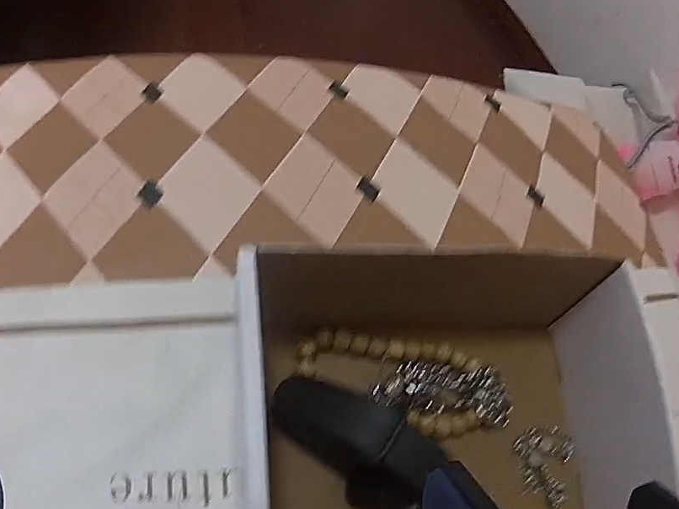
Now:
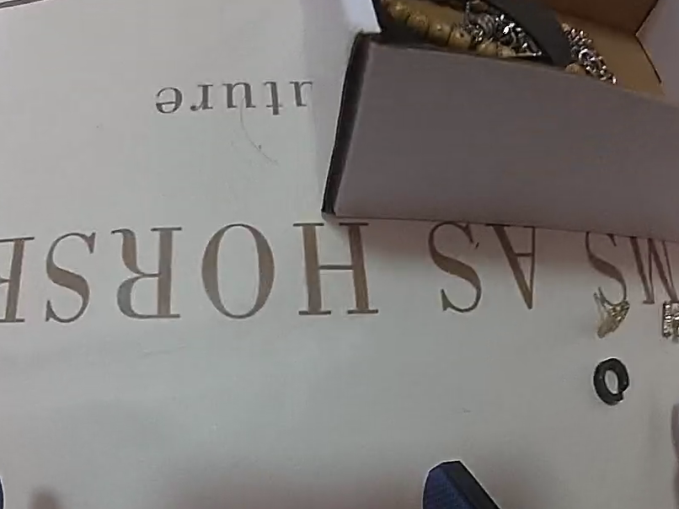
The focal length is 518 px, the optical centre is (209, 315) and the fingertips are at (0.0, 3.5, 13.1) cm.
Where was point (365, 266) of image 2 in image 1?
out of view
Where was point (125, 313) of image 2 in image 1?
out of view
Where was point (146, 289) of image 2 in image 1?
out of view
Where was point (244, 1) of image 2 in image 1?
[181, 367]
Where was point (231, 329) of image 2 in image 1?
out of view
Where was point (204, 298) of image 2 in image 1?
out of view
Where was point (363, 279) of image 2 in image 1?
out of view
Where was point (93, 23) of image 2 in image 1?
[48, 378]
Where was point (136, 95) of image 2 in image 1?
[94, 479]
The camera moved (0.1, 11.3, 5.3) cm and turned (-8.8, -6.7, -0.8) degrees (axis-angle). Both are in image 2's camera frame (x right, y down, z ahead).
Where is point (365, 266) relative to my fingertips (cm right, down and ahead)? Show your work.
Match in image 1: out of view, so can't triangulate
Depth by eye ≈ 14.3 cm
Right of the camera = (x − centre x) × depth ÷ focal length = (365 − 209) × 14.3 ÷ 518 = 4.3 cm
Down from the camera = (y − centre y) × depth ÷ focal length = (266 − 315) × 14.3 ÷ 518 = -1.4 cm
From the fingertips = (right, down, depth) − fingertips = (4.3, -1.4, 14.3) − (0.0, 3.5, 13.1) = (4.3, -4.9, 1.2) cm
Between the fingers? no
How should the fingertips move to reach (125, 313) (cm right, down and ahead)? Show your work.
Match in image 1: out of view, so can't triangulate
Depth by eye ≈ 14.5 cm
Right of the camera = (x − centre x) × depth ÷ focal length = (125 − 209) × 14.5 ÷ 518 = -2.4 cm
Down from the camera = (y − centre y) × depth ÷ focal length = (313 − 315) × 14.5 ÷ 518 = -0.1 cm
From the fingertips = (right, down, depth) − fingertips = (-2.4, -0.1, 14.5) − (0.0, 3.5, 13.1) = (-2.4, -3.6, 1.4) cm
Between the fingers? no
